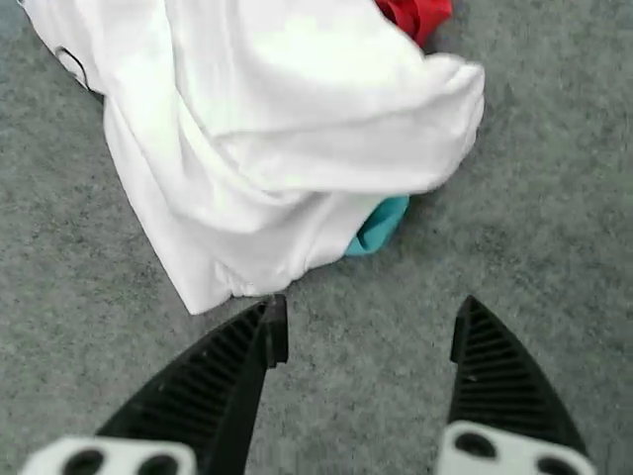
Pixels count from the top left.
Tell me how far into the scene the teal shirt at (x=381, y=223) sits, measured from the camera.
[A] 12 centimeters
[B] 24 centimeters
B
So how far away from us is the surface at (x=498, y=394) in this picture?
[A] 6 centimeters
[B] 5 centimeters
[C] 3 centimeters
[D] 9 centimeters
D
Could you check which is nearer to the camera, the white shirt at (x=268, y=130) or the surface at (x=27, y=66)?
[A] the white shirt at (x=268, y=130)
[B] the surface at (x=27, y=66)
A
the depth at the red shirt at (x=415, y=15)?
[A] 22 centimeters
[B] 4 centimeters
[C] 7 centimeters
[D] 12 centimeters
A
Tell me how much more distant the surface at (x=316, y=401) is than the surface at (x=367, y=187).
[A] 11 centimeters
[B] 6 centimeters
B
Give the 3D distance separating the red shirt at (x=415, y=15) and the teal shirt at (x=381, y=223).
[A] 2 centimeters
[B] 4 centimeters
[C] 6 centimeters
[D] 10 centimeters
D
